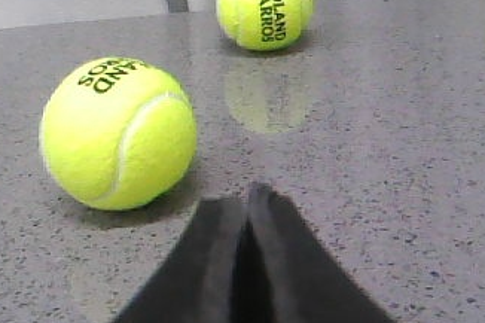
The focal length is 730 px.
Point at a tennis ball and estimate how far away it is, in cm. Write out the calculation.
Location: (116, 124)
Edges: (63, 188), (173, 77)
Span in pixels = sqrt((173 - 63)^2 + (188 - 77)^2) = 156 px
Physical span ≈ 6.7 cm
Depth = focal length * physical span / span in pixels = 730 * 6.7 / 156 = 31.4 cm
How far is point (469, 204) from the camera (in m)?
0.31
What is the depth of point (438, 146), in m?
0.37
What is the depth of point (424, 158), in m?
0.36
